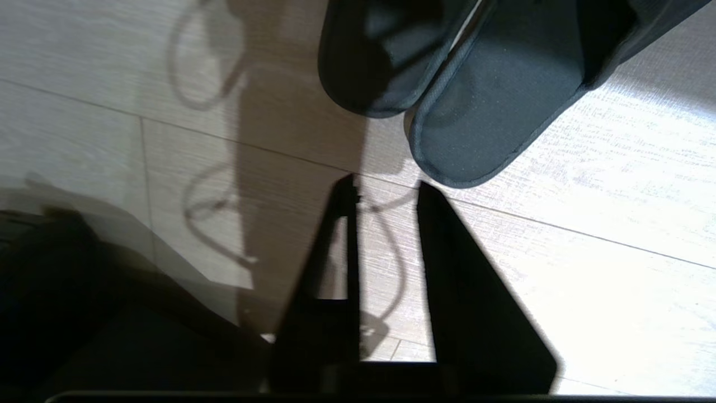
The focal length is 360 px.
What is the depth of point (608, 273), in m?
0.34
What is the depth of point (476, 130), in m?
0.25
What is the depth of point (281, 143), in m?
0.29
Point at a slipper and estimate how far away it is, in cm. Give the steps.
Position in the image: (386, 37)
Edges: (319, 58), (444, 58)
Apparent size = 444 - 319 = 125 px
True size: about 8.4 cm
Distance from the camera = focal length * true size / apparent size = 360 * 8.4 / 125 = 24.2 cm
